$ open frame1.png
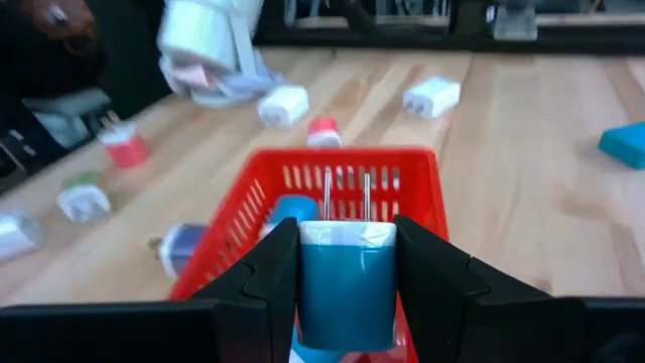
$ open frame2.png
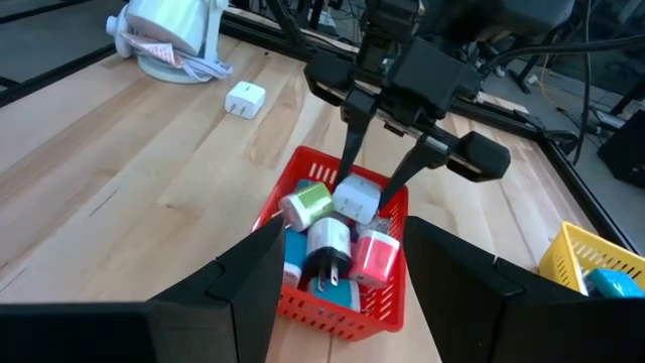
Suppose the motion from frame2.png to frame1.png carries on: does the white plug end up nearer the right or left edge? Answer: Right.
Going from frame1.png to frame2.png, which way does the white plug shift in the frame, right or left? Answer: Left.
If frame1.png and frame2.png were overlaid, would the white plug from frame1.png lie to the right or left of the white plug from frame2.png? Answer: Right.
